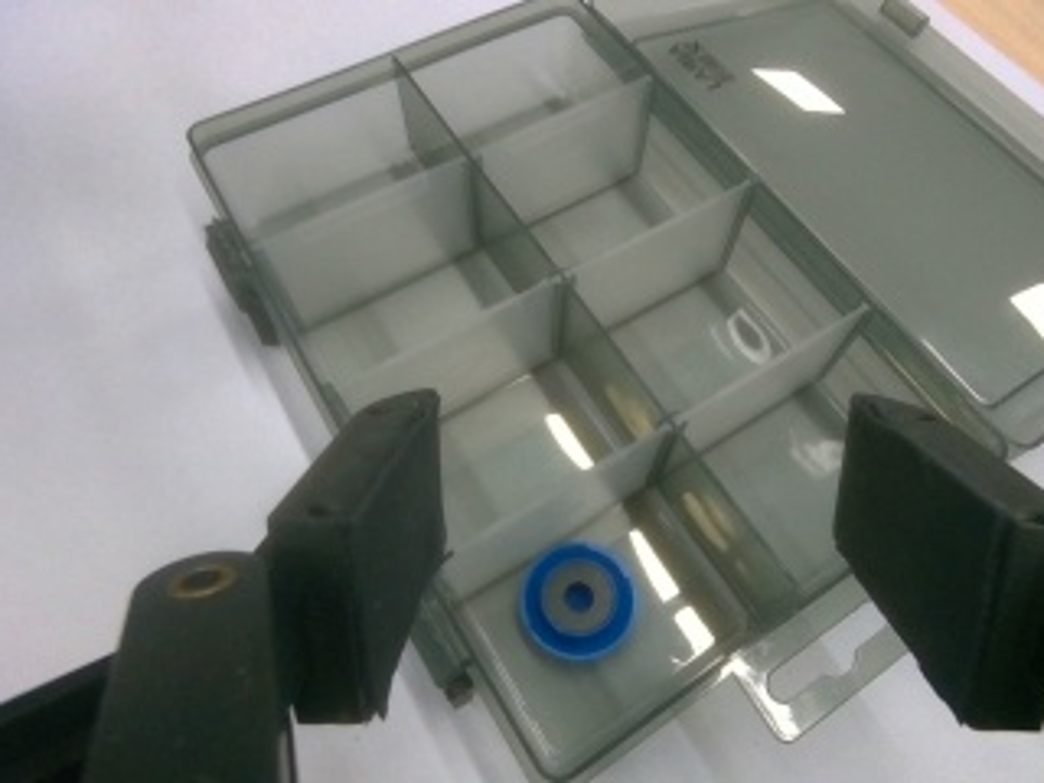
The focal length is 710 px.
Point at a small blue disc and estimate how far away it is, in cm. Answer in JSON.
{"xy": [579, 592], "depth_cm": 18.1}
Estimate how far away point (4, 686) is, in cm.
17.0
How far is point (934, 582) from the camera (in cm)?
7.9
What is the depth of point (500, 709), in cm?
13.4
